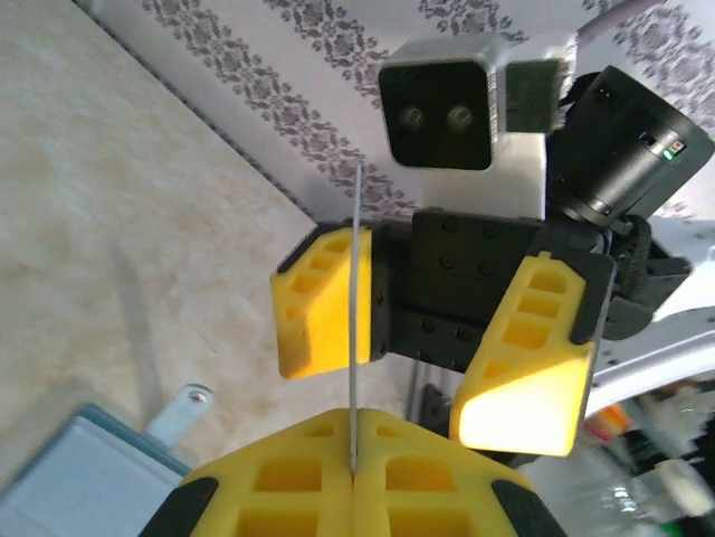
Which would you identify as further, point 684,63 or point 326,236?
point 684,63

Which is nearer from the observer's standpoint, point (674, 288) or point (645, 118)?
point (645, 118)

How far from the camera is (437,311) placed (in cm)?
19.0

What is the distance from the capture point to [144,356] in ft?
1.106

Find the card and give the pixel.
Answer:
[354,337]

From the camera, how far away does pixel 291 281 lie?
0.512 feet

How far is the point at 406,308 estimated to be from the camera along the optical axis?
0.197 m

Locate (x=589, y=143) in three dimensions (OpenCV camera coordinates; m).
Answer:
(0.113, -0.061, 0.206)

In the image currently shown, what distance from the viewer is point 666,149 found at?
0.642 feet

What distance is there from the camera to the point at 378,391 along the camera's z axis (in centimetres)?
50.4

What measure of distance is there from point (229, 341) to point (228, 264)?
101 millimetres

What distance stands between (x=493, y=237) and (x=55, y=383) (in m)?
0.284

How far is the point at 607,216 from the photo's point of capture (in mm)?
217

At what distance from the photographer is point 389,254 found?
0.193 m

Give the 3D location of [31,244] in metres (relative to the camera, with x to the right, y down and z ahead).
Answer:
(-0.244, -0.021, 0.334)

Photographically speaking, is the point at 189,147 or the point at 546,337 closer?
the point at 546,337

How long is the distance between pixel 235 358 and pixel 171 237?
14.3cm

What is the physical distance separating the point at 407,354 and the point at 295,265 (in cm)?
7.3
